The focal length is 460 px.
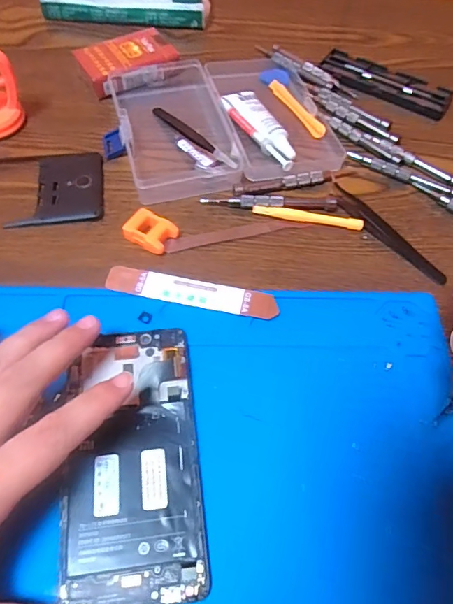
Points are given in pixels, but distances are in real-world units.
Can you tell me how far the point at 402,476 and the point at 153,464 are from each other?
0.139 m

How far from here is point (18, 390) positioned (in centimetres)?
22.4

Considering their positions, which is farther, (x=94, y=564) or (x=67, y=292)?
(x=67, y=292)

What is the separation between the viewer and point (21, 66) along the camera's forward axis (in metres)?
0.448

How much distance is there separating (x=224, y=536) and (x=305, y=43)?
0.465m

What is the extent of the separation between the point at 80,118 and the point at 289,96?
0.627 ft

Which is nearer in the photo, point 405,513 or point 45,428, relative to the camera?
point 45,428

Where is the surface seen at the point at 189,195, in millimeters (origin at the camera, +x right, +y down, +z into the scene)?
(-29, -84, 362)

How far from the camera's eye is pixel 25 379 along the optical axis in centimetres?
22.7

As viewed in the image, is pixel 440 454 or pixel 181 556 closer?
pixel 181 556

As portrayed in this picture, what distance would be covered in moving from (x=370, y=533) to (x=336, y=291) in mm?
154

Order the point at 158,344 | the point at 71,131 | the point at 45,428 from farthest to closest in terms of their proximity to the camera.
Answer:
the point at 71,131 > the point at 158,344 > the point at 45,428

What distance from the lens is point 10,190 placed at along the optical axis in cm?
36.3

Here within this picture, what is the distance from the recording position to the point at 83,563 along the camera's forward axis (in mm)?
227

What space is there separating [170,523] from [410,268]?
0.236 meters

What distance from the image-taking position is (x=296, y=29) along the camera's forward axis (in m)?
0.500

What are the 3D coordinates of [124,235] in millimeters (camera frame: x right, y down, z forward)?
(-75, -48, 334)

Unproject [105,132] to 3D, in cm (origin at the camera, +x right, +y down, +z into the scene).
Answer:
(-10.4, -14.6, 39.2)

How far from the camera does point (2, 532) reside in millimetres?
232

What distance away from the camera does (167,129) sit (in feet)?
1.337

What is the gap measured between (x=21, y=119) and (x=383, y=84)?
33.6cm

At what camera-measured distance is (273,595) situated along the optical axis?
0.226 m

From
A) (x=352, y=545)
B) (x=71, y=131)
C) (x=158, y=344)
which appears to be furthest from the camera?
(x=71, y=131)
